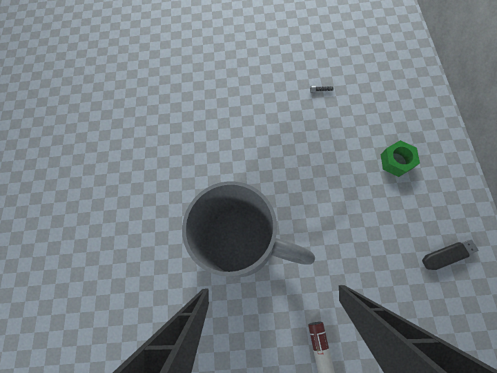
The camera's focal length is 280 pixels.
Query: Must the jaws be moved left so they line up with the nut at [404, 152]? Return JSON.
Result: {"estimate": false}
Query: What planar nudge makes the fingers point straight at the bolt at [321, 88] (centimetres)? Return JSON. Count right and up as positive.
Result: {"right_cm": 7.9, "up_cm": 16.3}
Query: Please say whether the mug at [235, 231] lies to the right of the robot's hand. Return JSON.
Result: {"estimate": false}
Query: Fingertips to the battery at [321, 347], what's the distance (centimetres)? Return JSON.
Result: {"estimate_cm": 16.6}
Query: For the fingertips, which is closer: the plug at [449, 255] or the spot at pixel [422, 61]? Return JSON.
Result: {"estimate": "plug at [449, 255]"}
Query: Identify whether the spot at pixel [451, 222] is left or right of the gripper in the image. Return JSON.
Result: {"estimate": "right"}
